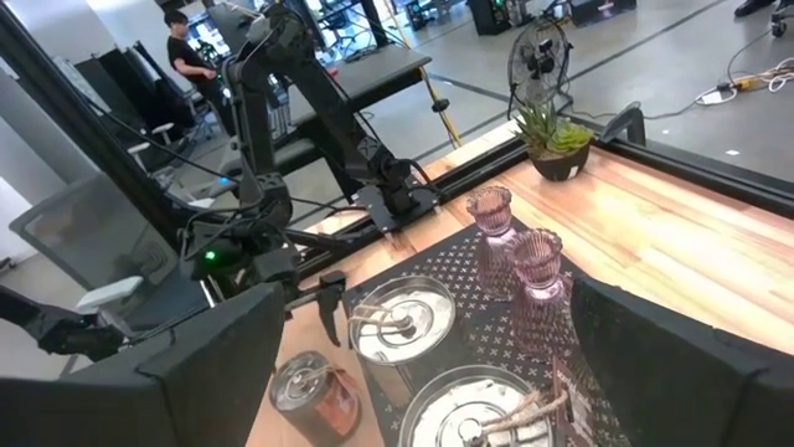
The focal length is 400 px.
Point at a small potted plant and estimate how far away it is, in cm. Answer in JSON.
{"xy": [558, 138], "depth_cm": 67.7}
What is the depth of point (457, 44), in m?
5.377
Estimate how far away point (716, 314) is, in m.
0.422
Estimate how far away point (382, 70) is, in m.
1.274
